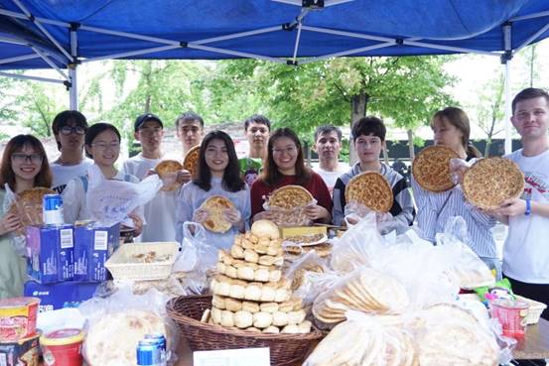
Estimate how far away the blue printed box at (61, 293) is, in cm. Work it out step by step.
Edges: (24, 293), (94, 293)
Actual size ≈ 33.6 cm
Size in pixels = 94 - 24 = 70 px
Focal length ≈ 470 px
Distance = focal length · actual size / size in pixels = 470 · 33.6 / 70 = 225.6 cm
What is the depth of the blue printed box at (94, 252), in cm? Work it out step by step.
Edges: (93, 222), (93, 282)
Actual size ≈ 28.5 cm
Size in pixels = 282 - 222 = 60 px
Distance = focal length · actual size / size in pixels = 470 · 28.5 / 60 = 223.2 cm
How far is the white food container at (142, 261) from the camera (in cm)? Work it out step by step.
Edges: (105, 263), (174, 260)
Actual size ≈ 31.0 cm
Size in pixels = √((174 - 105)² + (263 - 260)²) = 69 px
Distance = focal length · actual size / size in pixels = 470 · 31.0 / 69 = 211.2 cm
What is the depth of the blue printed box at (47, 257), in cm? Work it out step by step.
Edges: (49, 225), (49, 283)
Actual size ≈ 27.1 cm
Size in pixels = 283 - 225 = 58 px
Distance = focal length · actual size / size in pixels = 470 · 27.1 / 58 = 219.6 cm
